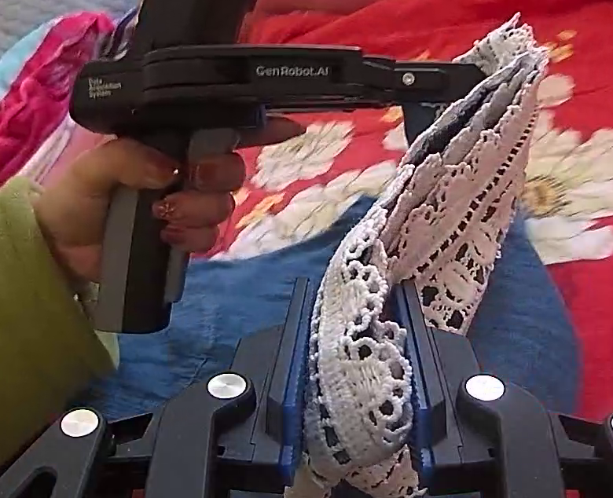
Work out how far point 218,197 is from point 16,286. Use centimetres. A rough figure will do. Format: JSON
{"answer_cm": 13}
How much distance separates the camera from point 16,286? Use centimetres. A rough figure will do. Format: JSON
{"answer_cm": 23}
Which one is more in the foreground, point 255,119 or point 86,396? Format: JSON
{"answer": "point 255,119"}
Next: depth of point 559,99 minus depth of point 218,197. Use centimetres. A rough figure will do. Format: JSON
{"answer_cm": 12}
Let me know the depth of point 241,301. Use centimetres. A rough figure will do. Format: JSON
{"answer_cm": 33}
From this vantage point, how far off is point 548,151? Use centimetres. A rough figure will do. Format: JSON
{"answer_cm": 32}
